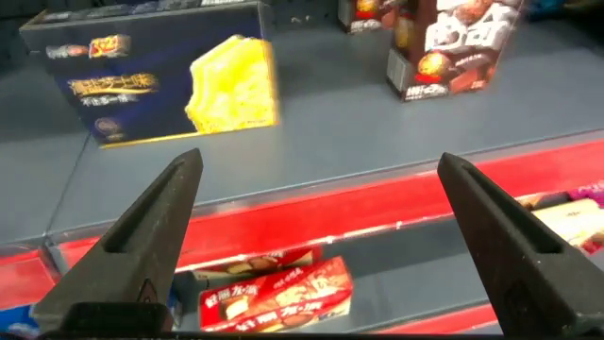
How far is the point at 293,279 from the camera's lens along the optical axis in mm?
493

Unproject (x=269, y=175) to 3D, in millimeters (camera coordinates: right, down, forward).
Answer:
(-24, 4, 238)

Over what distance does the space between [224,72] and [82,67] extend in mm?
101

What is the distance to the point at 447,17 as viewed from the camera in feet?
0.793

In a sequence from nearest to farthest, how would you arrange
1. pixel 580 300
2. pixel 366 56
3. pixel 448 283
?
pixel 580 300 → pixel 366 56 → pixel 448 283

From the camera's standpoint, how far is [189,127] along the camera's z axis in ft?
0.887

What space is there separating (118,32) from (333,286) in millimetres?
430

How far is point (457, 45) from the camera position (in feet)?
0.851

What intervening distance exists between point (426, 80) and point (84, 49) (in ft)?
0.898

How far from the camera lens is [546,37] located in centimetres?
35.7

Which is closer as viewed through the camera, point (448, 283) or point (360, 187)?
point (360, 187)

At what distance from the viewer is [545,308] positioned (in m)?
0.068

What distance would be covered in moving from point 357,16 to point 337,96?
0.501 feet

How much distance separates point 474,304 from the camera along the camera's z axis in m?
0.567

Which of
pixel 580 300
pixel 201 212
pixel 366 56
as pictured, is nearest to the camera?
pixel 580 300

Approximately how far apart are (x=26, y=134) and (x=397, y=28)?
14.12 inches

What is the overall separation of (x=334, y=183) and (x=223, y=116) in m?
0.114

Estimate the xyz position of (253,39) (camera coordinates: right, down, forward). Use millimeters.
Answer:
(-35, -96, 225)

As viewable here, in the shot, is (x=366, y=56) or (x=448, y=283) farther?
(x=448, y=283)

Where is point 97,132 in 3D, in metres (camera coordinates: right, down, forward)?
(-0.173, -0.032, 0.261)

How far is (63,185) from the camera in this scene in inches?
9.61

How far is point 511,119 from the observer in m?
0.266

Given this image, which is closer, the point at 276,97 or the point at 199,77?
the point at 199,77
